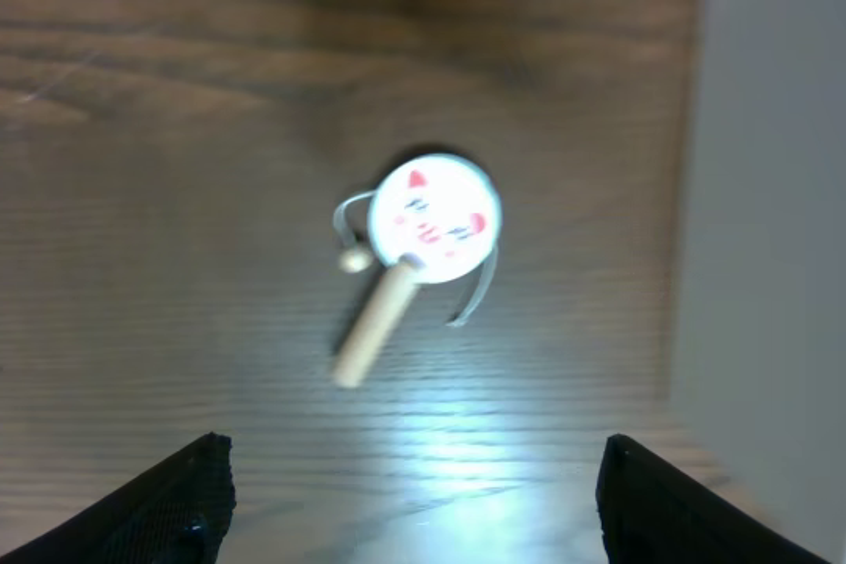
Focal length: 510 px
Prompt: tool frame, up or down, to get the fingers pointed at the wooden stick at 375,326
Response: down

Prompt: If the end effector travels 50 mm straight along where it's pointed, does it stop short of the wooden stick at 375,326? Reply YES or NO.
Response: YES

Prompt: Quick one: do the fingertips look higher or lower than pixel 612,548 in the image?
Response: higher

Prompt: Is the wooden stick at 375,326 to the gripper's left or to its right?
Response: left

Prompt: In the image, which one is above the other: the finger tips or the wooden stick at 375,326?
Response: the wooden stick at 375,326

